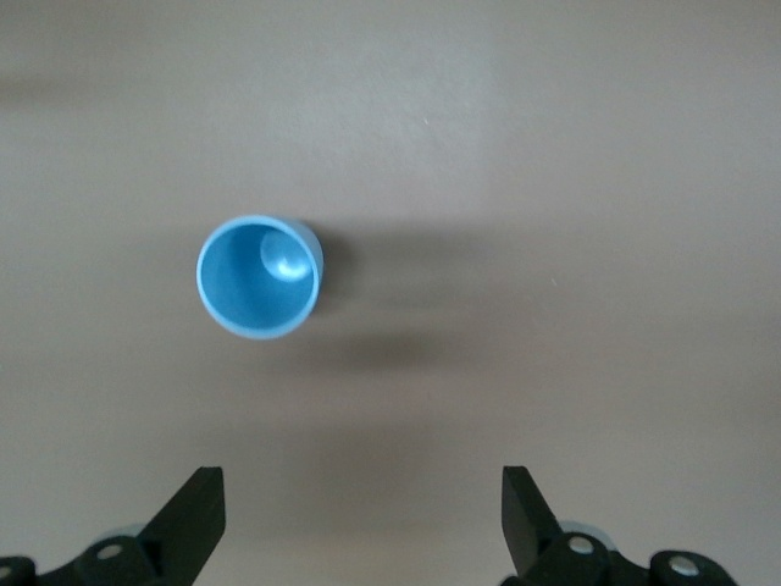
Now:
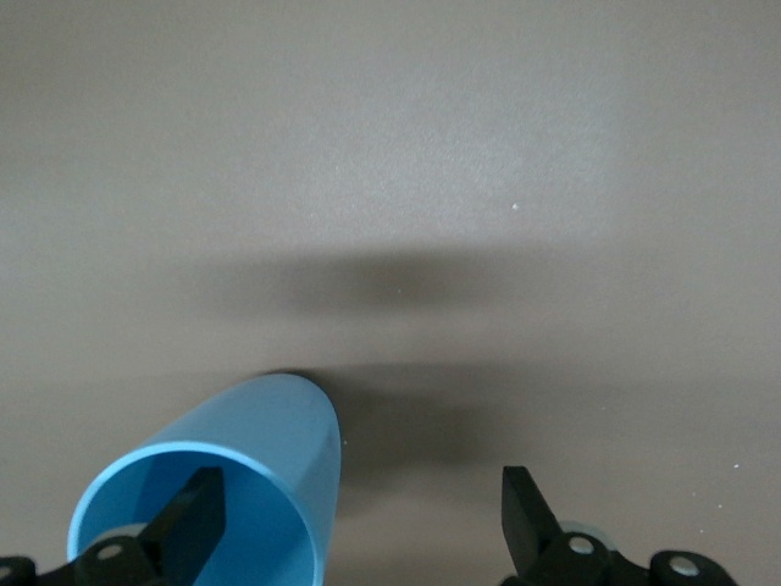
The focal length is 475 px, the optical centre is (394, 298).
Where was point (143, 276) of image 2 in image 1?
[196, 151]
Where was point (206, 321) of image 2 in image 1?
[236, 181]
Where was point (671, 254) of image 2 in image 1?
[517, 142]
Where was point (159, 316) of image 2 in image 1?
[206, 177]
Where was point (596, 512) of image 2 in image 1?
[475, 304]
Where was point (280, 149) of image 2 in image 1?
[283, 71]
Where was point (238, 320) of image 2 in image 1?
[257, 180]
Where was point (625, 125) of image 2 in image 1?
[490, 61]
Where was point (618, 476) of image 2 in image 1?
[488, 281]
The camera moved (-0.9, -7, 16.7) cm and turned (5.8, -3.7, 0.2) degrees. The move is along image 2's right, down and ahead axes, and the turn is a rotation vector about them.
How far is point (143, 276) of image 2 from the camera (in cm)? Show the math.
In image 1: (196, 151)
Lens distortion: small
With the camera's turn undone = (196, 151) rotated by (-5.8, 3.7, -0.2) degrees = (235, 206)
Shift in x = 235 − 143 = 92 px
Pixels from centre = 235 − 394 = -159 px
Depth = (focal length × move right − pixels from centre × move ahead) ÷ shift = (475 × (-0.9) − (-159) × 16.7) ÷ 92 = (-427.5 − (-2655.3)) ÷ 92 = 2227.8 ÷ 92 = 24.2 cm
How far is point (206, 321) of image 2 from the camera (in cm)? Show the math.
In image 1: (236, 181)
Lens distortion: small
With the camera's turn undone = (236, 181) rotated by (-5.8, 3.7, -0.2) degrees = (272, 233)
Shift in y = 233 − 321 = -88 px
Pixels from centre = 233 − 298 = -65 px
Depth = (focal length × move down − pixels from centre × move ahead) ÷ shift = (475 × (-7) − (-65) × 16.7) ÷ (-88) = (-3325 − (-1085.5)) ÷ (-88) = -2239.5 ÷ (-88) = 25.4 cm
